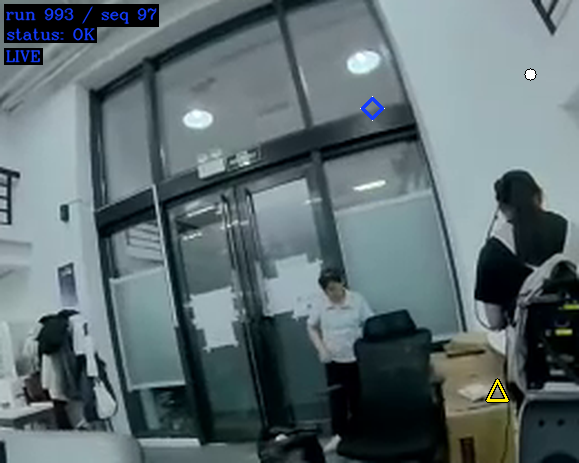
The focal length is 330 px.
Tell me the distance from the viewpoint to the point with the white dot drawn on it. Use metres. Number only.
2.15
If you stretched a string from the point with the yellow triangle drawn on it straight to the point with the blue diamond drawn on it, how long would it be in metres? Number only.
2.30
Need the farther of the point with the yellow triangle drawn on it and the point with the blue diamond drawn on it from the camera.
point with the blue diamond drawn on it
